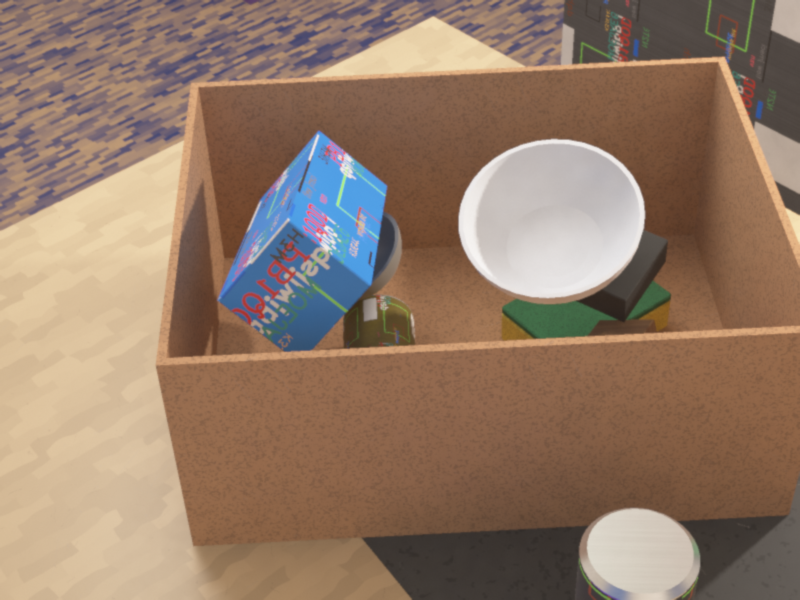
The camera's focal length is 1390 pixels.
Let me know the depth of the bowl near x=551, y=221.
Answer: 956 millimetres.
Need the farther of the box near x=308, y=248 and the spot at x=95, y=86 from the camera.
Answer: The spot at x=95, y=86.
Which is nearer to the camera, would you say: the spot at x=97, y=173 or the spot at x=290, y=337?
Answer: The spot at x=290, y=337.
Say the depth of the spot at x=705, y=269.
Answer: 1113 millimetres.
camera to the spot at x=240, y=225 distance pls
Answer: 1122 millimetres.
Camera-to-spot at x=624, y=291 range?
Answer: 926 millimetres.
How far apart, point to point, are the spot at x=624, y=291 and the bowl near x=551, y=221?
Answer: 73 millimetres.
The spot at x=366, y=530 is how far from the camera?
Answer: 924 millimetres.
